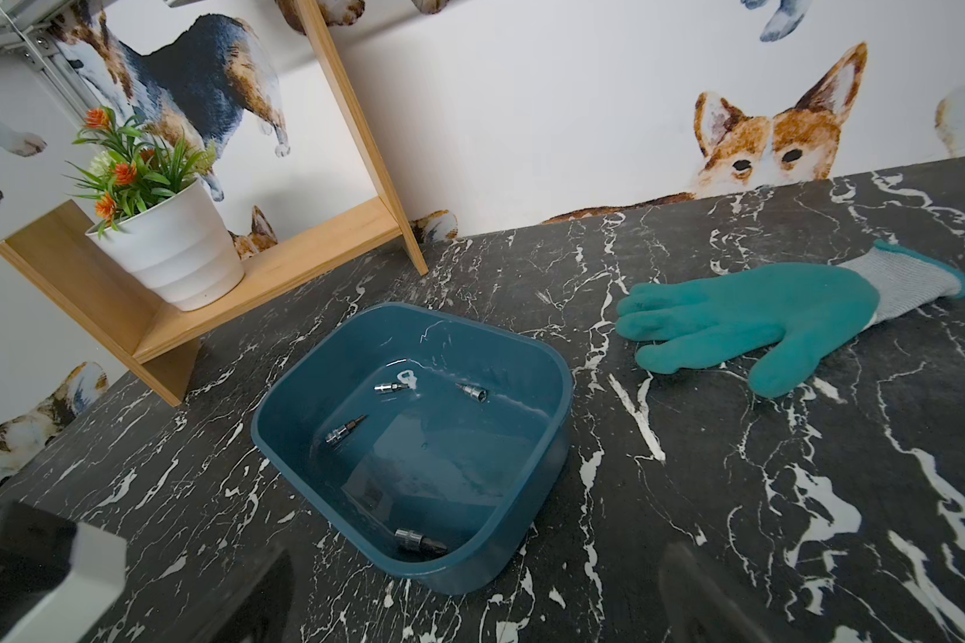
The left/right displacement of the glove relative to the tool tip is 0.239m right.
The gripper's remaining advance to be level with the glove is 0.208m.
